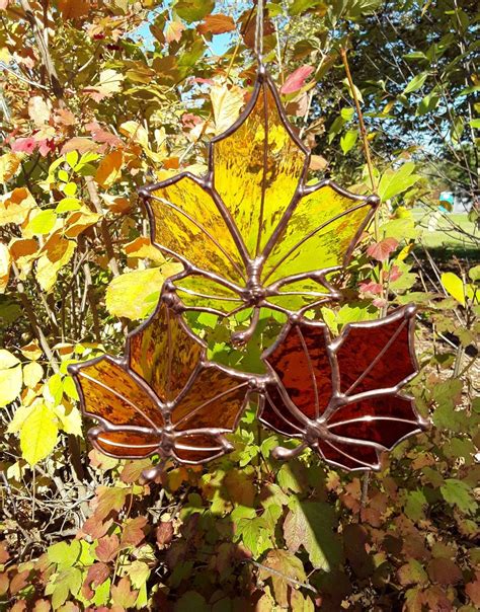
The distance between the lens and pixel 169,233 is 412 mm.
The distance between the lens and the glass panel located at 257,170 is 386 mm.
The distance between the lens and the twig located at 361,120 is 553 mm.
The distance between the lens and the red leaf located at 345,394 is 387 mm.
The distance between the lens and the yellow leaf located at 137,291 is 566 mm.
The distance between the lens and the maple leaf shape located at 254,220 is 400 mm.
